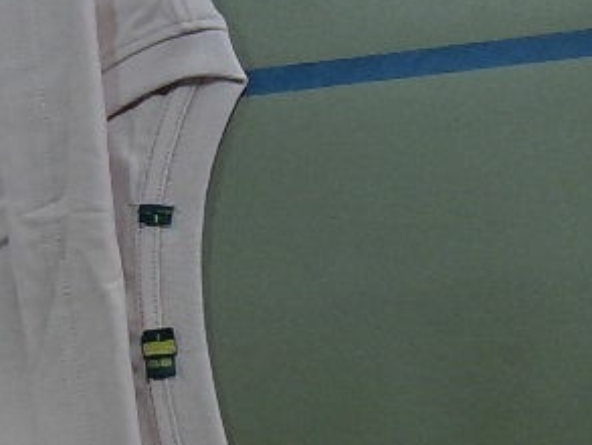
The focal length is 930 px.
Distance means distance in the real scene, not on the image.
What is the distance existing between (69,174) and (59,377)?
0.075 metres

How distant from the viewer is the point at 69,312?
34.0 centimetres

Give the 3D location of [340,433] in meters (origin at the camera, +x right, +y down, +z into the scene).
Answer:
(0.016, 0.074, 0.324)

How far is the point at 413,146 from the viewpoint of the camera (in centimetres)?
34.1

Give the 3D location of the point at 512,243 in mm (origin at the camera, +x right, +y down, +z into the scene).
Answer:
(76, 8, 331)

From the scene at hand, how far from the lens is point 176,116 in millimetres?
351

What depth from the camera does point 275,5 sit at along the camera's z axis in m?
0.354

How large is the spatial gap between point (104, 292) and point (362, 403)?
10.2 cm

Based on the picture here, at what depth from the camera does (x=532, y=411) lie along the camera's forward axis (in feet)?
1.049

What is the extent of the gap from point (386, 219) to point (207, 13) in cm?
10.2

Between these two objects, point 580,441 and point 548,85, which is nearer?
point 580,441

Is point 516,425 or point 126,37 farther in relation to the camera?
point 126,37

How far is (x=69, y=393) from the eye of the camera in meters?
0.335

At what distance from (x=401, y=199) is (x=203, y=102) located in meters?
0.081

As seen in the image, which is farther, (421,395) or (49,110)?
(49,110)

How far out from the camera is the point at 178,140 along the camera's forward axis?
34.9cm

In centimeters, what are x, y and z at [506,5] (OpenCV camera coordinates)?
(7.6, -7.8, 34.8)

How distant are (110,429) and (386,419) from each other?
0.326 feet

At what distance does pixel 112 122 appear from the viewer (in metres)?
0.356

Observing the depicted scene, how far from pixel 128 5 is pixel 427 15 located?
0.366ft

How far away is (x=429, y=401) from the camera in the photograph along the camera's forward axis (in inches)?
12.74
